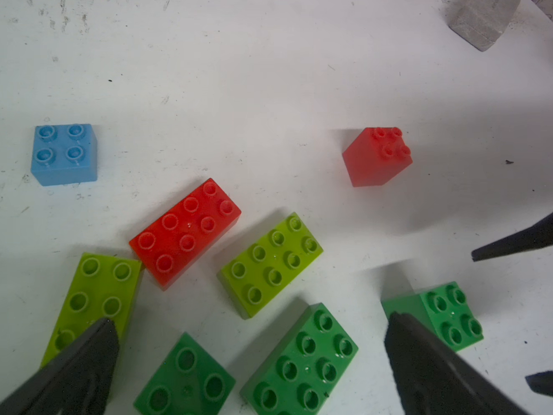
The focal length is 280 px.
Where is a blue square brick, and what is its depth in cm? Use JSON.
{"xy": [64, 154], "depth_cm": 17.4}
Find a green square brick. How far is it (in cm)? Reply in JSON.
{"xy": [185, 380], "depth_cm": 12.4}
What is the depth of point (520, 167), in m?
0.313
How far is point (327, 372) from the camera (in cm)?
15.6
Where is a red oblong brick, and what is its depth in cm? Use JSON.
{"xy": [185, 233], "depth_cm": 17.1}
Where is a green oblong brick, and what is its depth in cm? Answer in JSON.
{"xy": [300, 362], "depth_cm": 15.5}
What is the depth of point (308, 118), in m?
0.267
